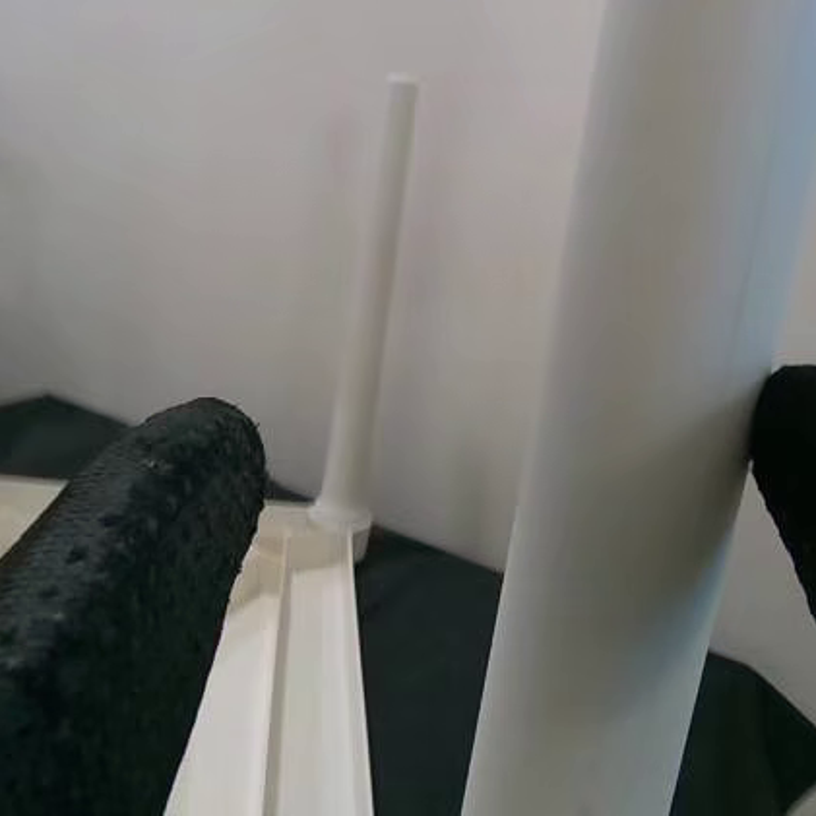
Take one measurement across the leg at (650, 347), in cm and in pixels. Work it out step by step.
True size ≈ 2.6 cm
Opposite edges: (554, 330), (768, 368)
Size in the image = √((768 - 554)² + (368 - 330)²) = 217 px
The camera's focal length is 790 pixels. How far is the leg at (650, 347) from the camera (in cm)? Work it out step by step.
Distance from the camera = focal length × true size / size in the image = 790 × 2.6 / 217 = 9.5 cm
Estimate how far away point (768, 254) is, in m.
0.09
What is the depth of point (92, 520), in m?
0.07
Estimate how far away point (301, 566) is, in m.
0.63
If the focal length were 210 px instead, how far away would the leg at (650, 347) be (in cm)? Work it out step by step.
Distance from the camera = focal length × true size / size in the image = 210 × 2.6 / 217 = 2.5 cm
